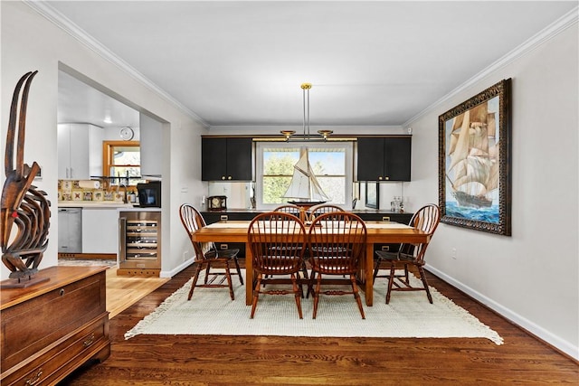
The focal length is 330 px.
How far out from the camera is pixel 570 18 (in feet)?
7.34

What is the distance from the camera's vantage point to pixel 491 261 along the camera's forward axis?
125 inches

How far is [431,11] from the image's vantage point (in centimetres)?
220

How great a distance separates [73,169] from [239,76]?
4134mm

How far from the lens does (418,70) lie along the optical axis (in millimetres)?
3264

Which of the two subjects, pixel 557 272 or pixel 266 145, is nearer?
pixel 557 272

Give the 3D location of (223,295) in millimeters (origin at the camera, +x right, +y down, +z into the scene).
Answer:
(-717, 1102, 3539)

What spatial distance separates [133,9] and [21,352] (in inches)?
82.5

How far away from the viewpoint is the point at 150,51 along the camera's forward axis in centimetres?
284

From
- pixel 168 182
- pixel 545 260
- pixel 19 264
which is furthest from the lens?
pixel 168 182

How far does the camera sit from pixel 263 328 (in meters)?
2.68

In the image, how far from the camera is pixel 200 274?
4.41 meters

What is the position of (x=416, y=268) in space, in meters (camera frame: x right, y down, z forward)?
(1.84, 1.10, 4.75)

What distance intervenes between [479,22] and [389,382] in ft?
8.19

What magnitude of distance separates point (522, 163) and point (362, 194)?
11.9 ft

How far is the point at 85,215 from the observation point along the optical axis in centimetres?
538

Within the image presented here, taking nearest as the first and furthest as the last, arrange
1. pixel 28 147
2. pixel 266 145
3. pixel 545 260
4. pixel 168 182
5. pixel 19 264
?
pixel 19 264 → pixel 28 147 → pixel 545 260 → pixel 168 182 → pixel 266 145

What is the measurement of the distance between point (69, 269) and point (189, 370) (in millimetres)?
990

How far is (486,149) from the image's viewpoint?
3188mm

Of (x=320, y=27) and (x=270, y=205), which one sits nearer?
(x=320, y=27)

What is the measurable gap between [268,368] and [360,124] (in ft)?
15.3

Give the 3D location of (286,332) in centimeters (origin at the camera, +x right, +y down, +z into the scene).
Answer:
(-3, 111, 262)

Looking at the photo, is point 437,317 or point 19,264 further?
point 437,317
